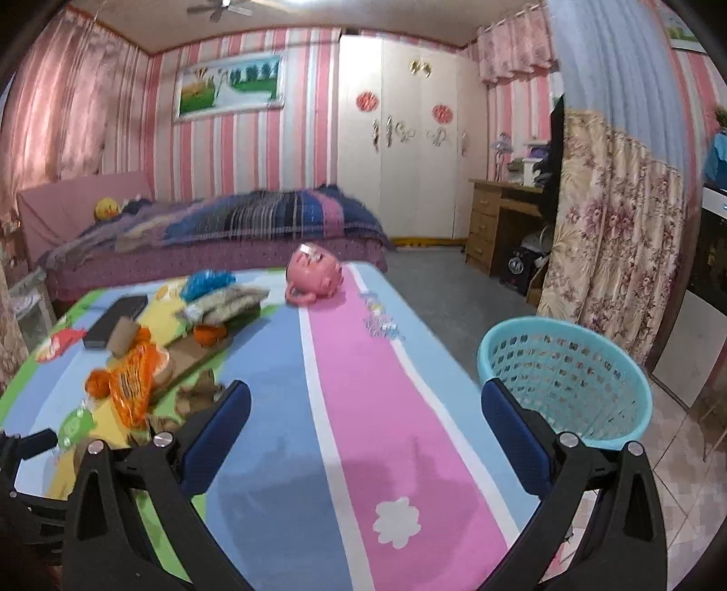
<question>Can you measure point 136,361 to point 505,213? Answer in mm.</question>
<answer>2150 millimetres.</answer>
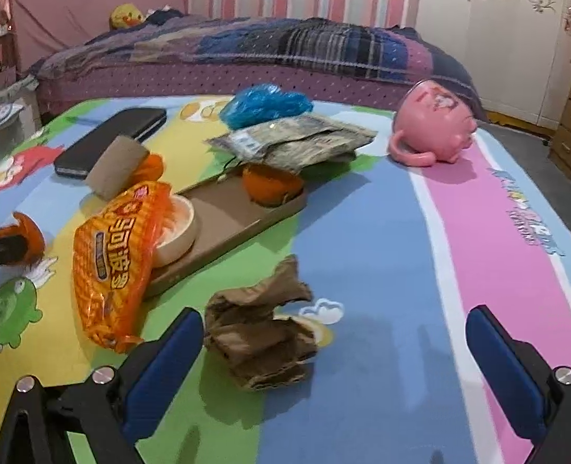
<question>Can you measure point 135,135 to point 267,399? Answer in mm.</question>
<answer>308 millimetres.</answer>
